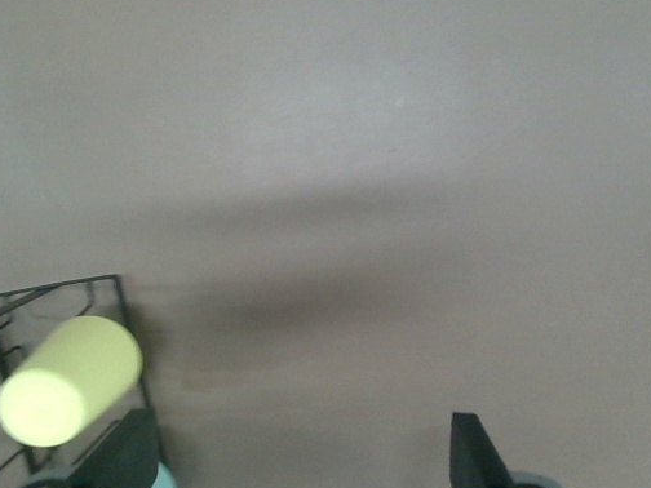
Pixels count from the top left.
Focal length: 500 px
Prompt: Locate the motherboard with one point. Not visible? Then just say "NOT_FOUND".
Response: NOT_FOUND

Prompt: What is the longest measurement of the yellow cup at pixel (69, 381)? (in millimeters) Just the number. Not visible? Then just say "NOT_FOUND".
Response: 110

